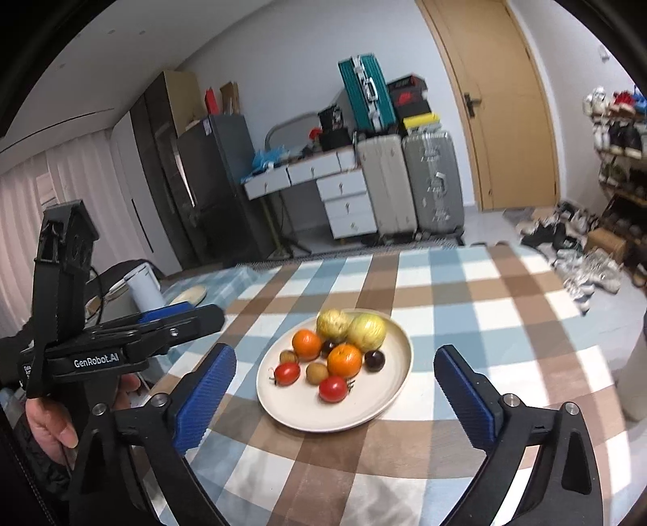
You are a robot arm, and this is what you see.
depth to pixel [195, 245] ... 248.1 centimeters
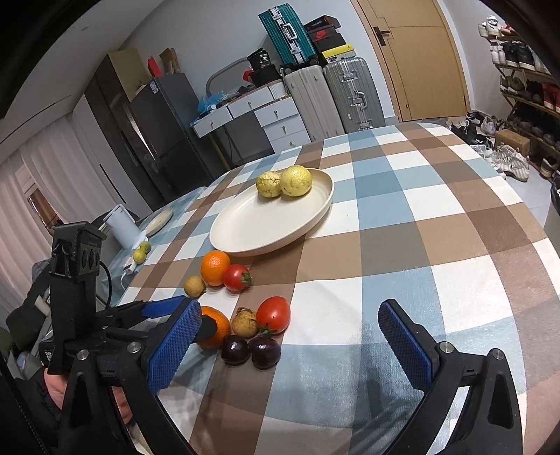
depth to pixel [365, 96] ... 128.1 centimeters
